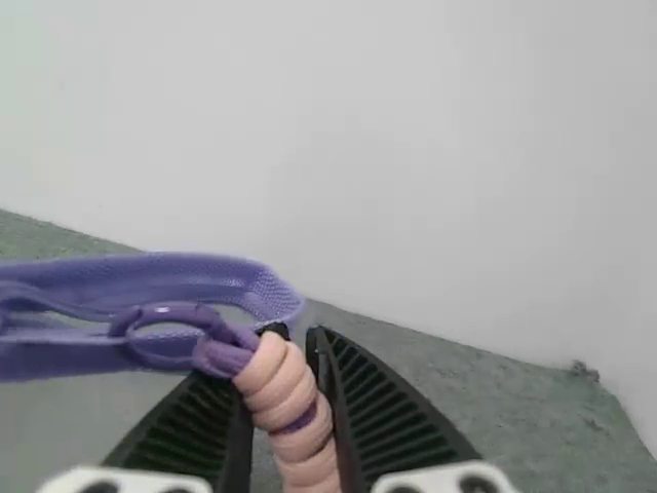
What's the depth to the plain white wall at pixel (411, 123)? I need it in centimeters. Answer in JSON. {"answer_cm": 47.6}
Which is at less depth: the surface at (610, 160) or the surface at (265, 19)? Answer in JSON. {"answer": "surface at (265, 19)"}
Pick the farther one: the surface at (606, 289) or the surface at (39, 235). Answer in JSON. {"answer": "surface at (606, 289)"}
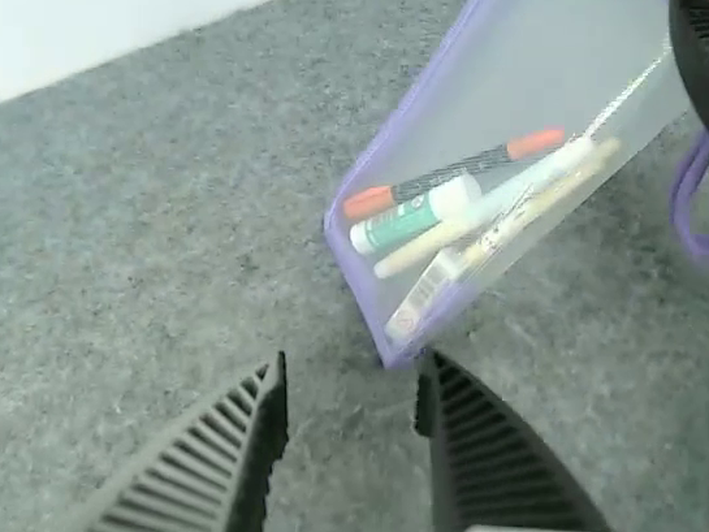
What's the depth to the surface at (691, 483)? I need it in centimeters. Answer in JSON. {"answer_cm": 29.7}
Which is at less depth: the surface at (43, 233) or the surface at (60, 453)? Answer in JSON. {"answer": "surface at (60, 453)"}
Pick the farther one: the surface at (644, 301) or the surface at (478, 461). Answer in JSON. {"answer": "surface at (644, 301)"}
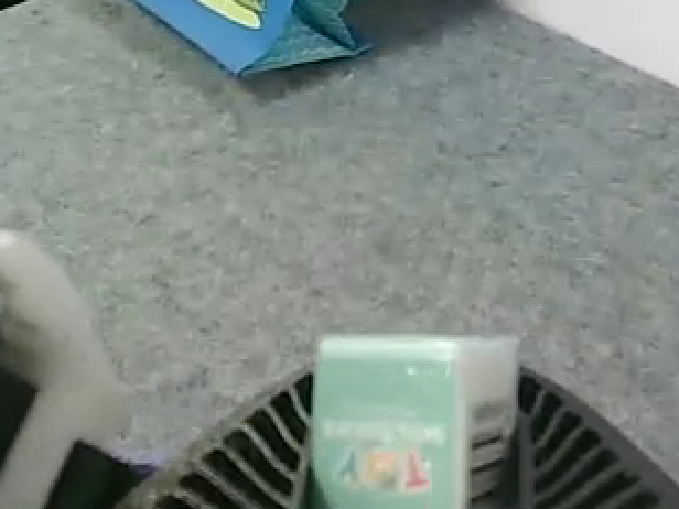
What's the depth to the small green box at pixel (400, 492)? I need it in centimeters. Answer in JSON. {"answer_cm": 10.3}
Pick the farther one: the surface at (673, 386) or the surface at (523, 45). Answer in JSON. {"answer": "surface at (523, 45)"}
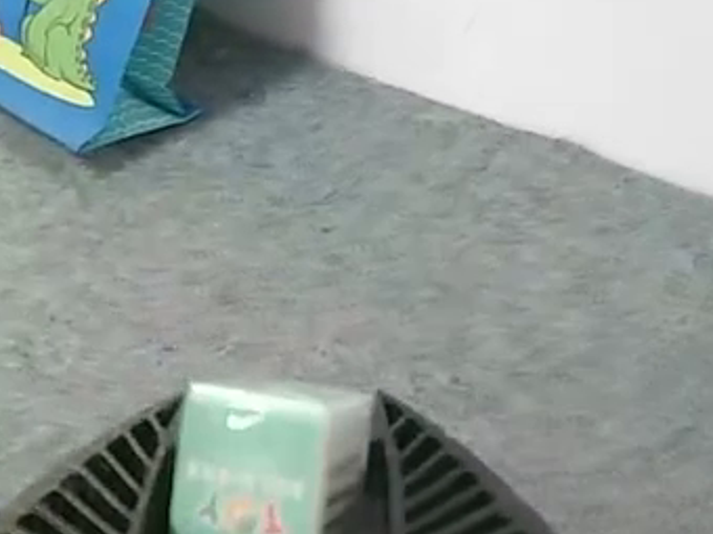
What's the depth to the surface at (97, 164)? I need it in centimeters. Answer in JSON. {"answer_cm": 52.9}
Pick the farther one: the surface at (317, 380) or the surface at (154, 505). Answer in JSON. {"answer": "surface at (317, 380)"}
